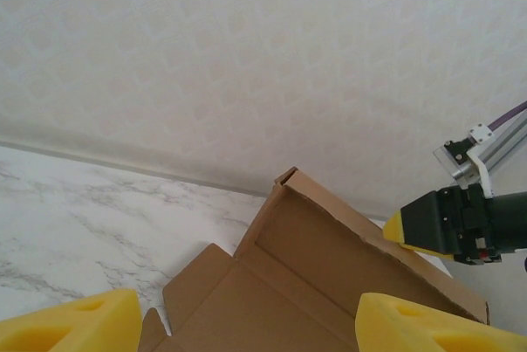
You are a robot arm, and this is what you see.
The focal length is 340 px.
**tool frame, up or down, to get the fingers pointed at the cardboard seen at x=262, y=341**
Move the gripper down.

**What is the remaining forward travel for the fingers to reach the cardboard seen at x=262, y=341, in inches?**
About 8.5 in along the axis.

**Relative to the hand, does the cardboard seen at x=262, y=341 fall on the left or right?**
That's right.

